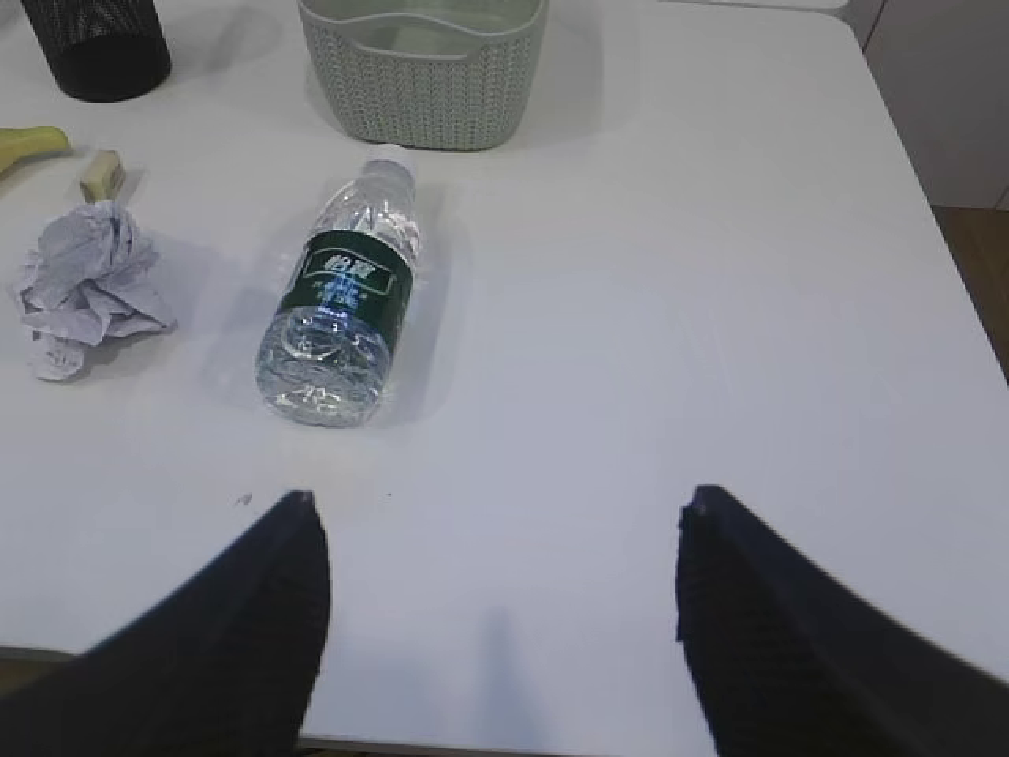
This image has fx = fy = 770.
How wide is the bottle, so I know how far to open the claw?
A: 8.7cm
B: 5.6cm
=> B: 5.6cm
